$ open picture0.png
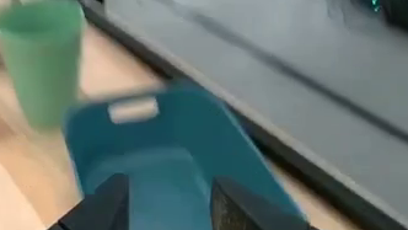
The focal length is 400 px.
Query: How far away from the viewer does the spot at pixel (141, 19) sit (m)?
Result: ~2.432 meters
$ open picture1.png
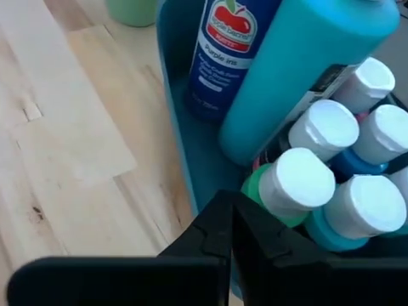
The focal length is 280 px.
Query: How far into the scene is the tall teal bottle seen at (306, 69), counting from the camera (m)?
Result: ~0.130 meters
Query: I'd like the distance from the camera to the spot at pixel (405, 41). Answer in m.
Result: ~1.985 meters
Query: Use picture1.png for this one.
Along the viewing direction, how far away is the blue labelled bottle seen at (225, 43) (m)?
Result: ~0.167 meters
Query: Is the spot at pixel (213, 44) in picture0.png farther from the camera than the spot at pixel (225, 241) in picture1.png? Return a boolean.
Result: true
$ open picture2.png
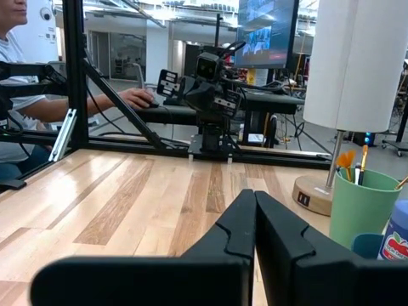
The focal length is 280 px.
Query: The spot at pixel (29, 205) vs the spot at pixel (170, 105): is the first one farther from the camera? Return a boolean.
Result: false
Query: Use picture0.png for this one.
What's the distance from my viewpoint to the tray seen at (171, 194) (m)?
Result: ~0.382 meters
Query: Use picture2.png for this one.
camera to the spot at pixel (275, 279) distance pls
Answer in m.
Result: ~0.072 meters
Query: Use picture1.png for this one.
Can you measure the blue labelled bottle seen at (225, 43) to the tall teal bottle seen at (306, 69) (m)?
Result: ~0.058 meters
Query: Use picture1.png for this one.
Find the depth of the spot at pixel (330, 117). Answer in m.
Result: ~0.134 meters
